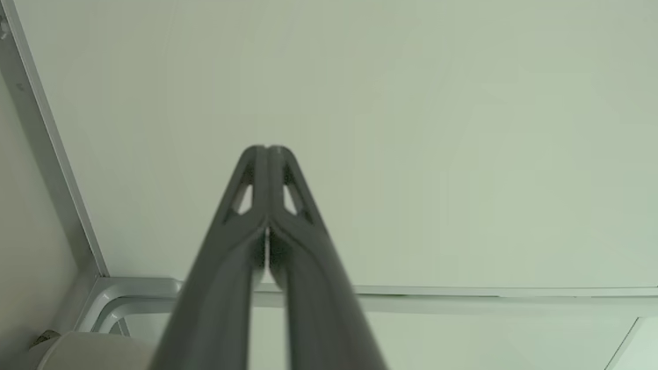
distant one of pixel [378, 64], pixel [561, 236]: Pixel [561, 236].
depth to pixel [637, 112]: 0.63 meters.
pixel [50, 299] depth estimate: 0.74 meters.
camera-to-pixel [455, 335] distance: 0.96 meters.
depth of pixel [583, 139]: 0.66 meters.
distance camera to pixel [547, 314]: 0.91 meters.
pixel [50, 299]–pixel [455, 335] distance: 0.79 meters.
